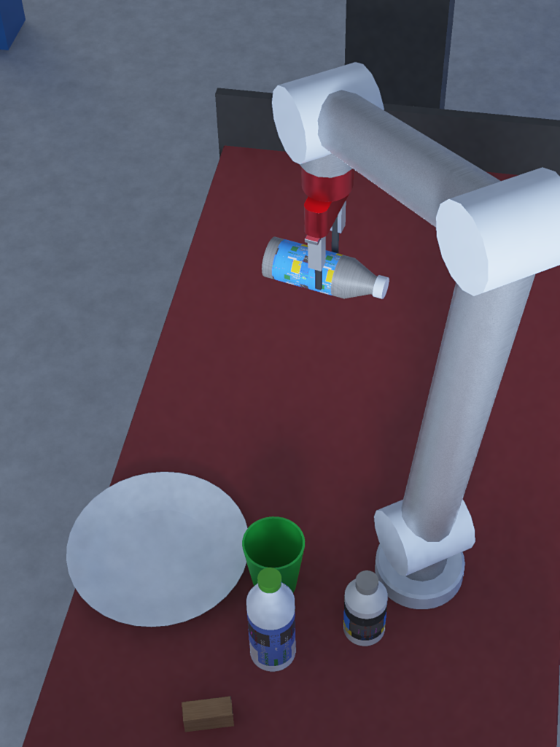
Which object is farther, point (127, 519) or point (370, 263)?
point (370, 263)

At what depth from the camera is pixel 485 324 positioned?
1241 millimetres

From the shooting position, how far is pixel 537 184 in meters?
1.15

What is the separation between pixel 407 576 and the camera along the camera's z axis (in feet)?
5.63

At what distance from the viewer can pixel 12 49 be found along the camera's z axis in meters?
4.04

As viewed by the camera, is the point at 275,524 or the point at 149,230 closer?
the point at 275,524

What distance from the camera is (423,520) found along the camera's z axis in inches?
62.60

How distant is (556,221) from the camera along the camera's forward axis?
1.14m

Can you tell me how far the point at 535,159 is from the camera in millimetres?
2303

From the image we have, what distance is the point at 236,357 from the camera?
6.707 feet

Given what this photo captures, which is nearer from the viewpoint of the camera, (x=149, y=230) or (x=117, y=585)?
(x=117, y=585)

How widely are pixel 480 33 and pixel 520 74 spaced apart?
0.838ft

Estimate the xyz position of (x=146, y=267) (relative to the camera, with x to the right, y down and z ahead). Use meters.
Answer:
(-0.363, -0.289, 3.351)

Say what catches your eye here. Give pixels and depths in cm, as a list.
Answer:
- cup (274, 548): 174.6 cm
- block (207, 713): 159.0 cm

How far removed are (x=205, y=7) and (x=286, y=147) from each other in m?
2.87

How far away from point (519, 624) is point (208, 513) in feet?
1.56

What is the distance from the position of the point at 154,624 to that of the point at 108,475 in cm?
122.7

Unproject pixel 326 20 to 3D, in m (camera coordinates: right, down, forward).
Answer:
(0.155, -1.184, 4.123)
